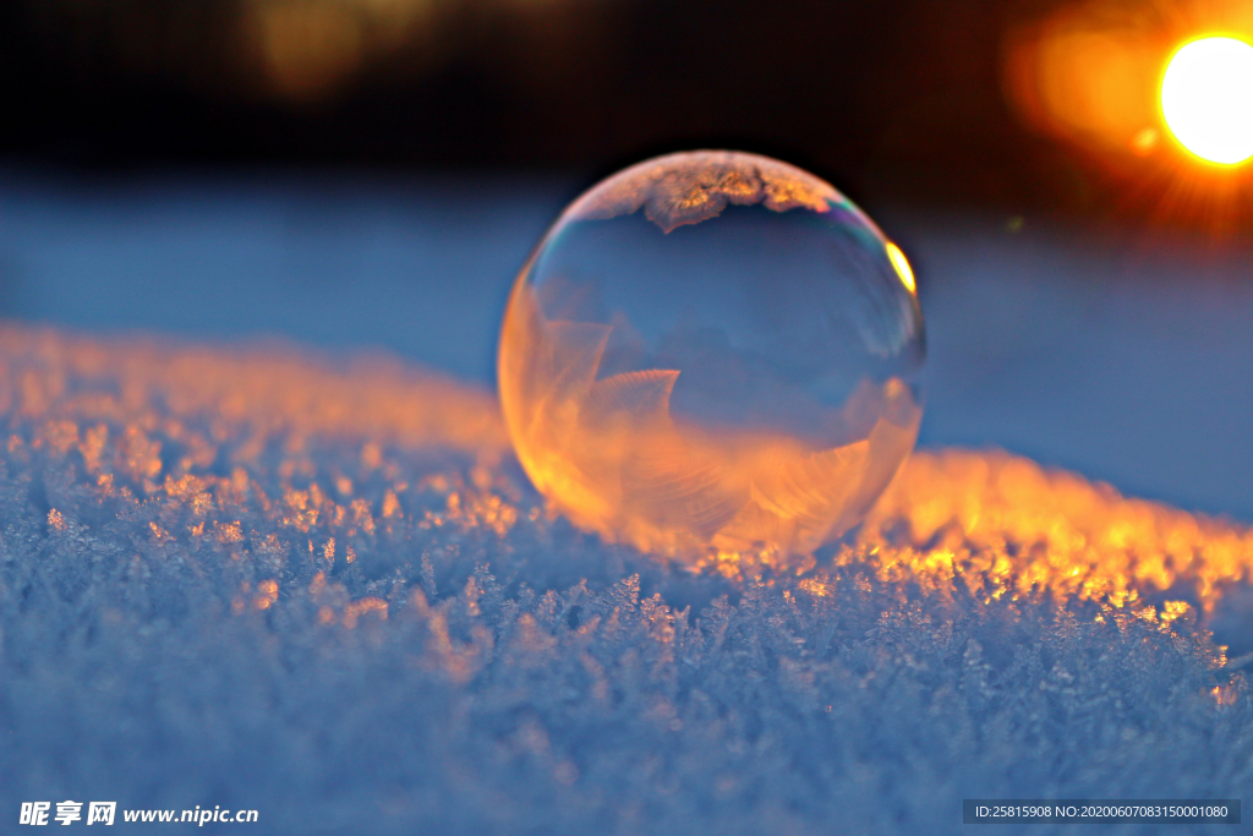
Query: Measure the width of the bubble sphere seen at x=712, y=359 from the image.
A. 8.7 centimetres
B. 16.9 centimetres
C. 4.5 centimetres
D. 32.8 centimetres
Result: C
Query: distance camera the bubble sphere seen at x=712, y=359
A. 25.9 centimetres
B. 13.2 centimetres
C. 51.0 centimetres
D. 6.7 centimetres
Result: B
